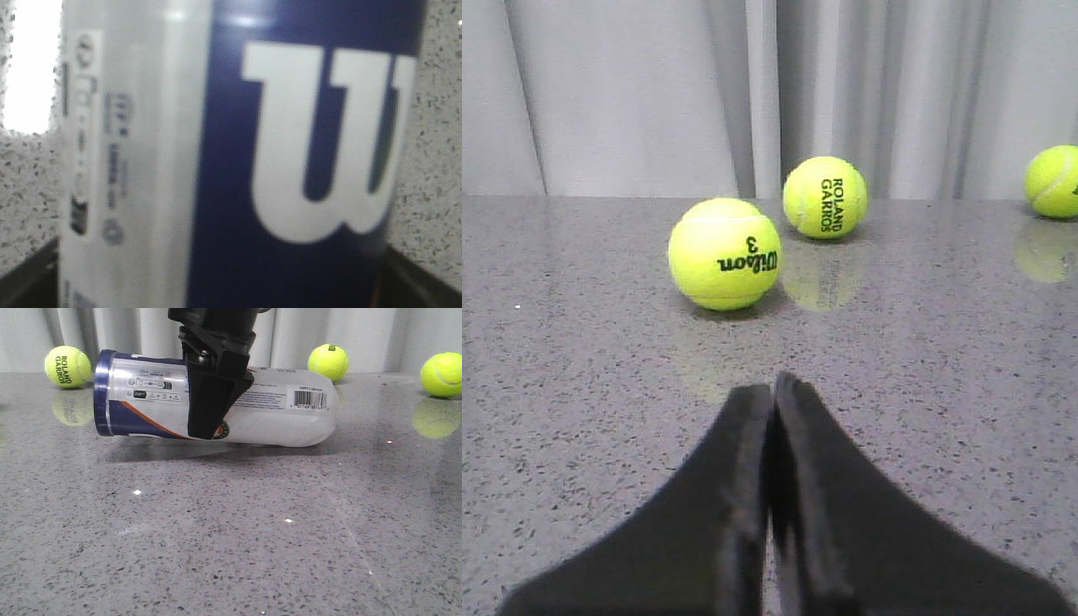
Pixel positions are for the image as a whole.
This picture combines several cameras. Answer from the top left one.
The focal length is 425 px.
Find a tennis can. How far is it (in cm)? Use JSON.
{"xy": [234, 161], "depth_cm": 6.6}
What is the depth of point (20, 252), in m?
0.141
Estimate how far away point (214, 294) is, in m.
0.070
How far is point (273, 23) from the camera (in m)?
0.063
